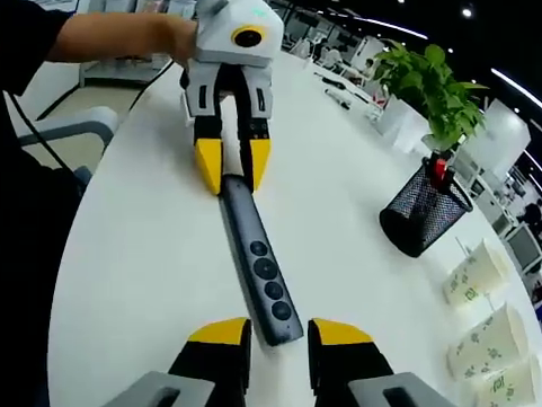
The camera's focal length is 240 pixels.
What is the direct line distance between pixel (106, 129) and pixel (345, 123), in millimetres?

~605 mm

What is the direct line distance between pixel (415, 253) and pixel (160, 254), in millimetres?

~283 mm

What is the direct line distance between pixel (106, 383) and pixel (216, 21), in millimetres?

~259 mm

